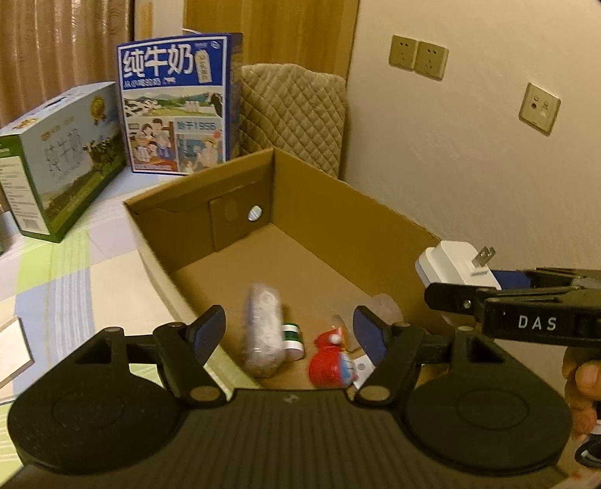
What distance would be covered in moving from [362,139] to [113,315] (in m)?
0.808

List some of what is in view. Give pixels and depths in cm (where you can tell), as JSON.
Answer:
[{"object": "white card", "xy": [7, 354]}, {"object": "tall blue milk carton", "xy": [174, 110], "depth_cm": 45.0}, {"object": "open brown cardboard box", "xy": [205, 195], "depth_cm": 33.0}, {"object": "green-and-white milk carton", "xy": [54, 156], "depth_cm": 31.6}]

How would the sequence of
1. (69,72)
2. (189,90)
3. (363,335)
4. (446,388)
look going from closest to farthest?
(446,388), (363,335), (189,90), (69,72)

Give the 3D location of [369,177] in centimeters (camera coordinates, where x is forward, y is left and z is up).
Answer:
(88.1, -21.8, 21.1)

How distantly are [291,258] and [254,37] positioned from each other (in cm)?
52.1

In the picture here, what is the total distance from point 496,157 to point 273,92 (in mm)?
546

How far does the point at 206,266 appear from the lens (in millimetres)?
376

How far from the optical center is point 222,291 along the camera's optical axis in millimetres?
351

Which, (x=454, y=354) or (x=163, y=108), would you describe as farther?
(x=163, y=108)

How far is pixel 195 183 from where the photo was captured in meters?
0.310

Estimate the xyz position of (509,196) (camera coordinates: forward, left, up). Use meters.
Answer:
(0.545, -0.491, 0.110)

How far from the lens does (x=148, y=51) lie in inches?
14.55

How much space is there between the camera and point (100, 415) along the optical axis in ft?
0.143

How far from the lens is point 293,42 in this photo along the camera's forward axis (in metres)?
0.605

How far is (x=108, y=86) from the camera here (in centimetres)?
41.2

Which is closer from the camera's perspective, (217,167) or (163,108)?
(217,167)

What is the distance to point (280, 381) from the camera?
0.895 ft

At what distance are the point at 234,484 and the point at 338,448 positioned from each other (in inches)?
0.82
